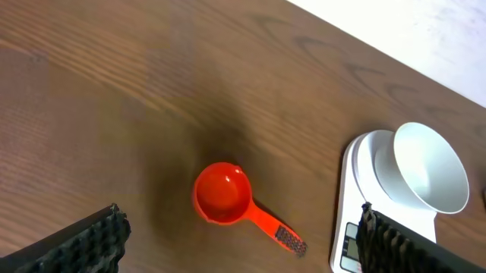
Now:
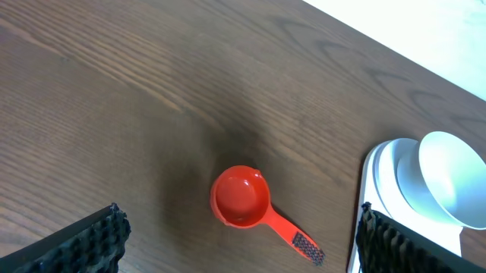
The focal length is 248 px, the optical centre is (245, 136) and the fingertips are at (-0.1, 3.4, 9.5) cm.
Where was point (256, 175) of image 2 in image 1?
[237, 171]
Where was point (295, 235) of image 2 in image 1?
[277, 229]
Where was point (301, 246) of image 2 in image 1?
[284, 239]
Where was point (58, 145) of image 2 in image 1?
[30, 149]
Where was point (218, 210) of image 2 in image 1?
[199, 208]
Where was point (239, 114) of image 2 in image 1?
[219, 111]
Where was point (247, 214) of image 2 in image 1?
[228, 211]
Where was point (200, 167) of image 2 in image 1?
[182, 166]
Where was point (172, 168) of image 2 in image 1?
[153, 169]
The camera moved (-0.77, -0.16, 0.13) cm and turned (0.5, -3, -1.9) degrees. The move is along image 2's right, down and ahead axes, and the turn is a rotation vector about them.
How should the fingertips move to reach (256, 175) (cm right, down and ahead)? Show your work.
Same point in image 1: (237, 171)
Lens distortion: small
With the camera's turn undone = (237, 171) rotated by (-0.5, 3, 1.9) degrees = (249, 173)
Shift in x = 249 - 256 = -7 px, too small to triangulate
Depth by eye ~ 27.1 cm
Right of the camera = (x - centre x) * depth / focal length = (256 - 245) * 27.1 / 248 = 1.2 cm
Down from the camera = (y - centre y) * depth / focal length = (175 - 136) * 27.1 / 248 = 4.3 cm
Offset = (right, down, depth) - fingertips = (1.2, 4.3, 27.1) - (-0.1, 3.4, 9.5) = (1.3, 0.9, 17.6) cm
If I closed now, would that point be between the fingertips? no
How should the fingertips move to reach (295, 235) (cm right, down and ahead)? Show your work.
Same point in image 1: (277, 229)
Lens distortion: small
With the camera's turn undone = (277, 229) rotated by (-0.5, 3, 1.9) degrees = (287, 233)
Shift in x = 287 - 295 = -8 px, too small to triangulate
Depth by eye ~ 27.2 cm
Right of the camera = (x - centre x) * depth / focal length = (295 - 245) * 27.2 / 248 = 5.5 cm
Down from the camera = (y - centre y) * depth / focal length = (235 - 136) * 27.2 / 248 = 10.9 cm
Offset = (right, down, depth) - fingertips = (5.5, 10.9, 27.2) - (-0.1, 3.4, 9.5) = (5.6, 7.5, 17.7) cm
If I closed now, would that point be between the fingertips? no
